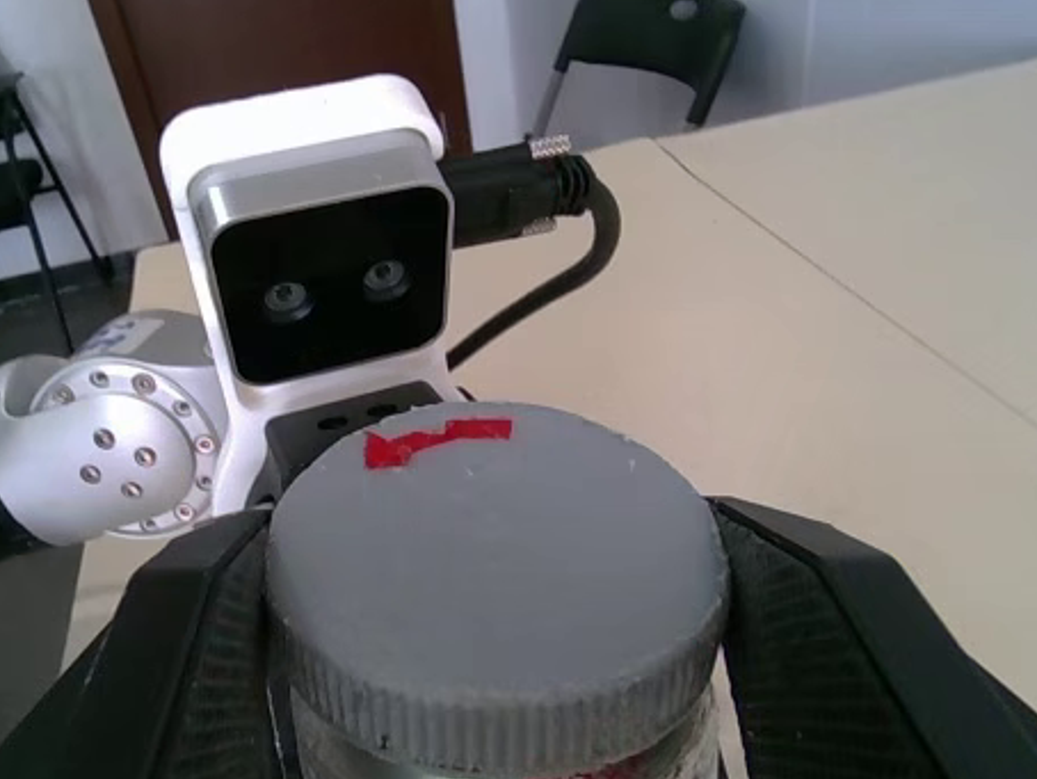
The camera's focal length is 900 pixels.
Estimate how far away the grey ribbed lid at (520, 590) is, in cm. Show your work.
Physical span ≈ 4.5 cm
Endpoints: (268, 590), (725, 590)
Span in the image = 725 − 268 = 457 px
Depth = focal length × physical span / span in the image = 900 × 4.5 / 457 = 8.9 cm
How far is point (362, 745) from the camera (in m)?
0.083
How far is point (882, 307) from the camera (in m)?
0.478
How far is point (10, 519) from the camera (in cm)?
24.9
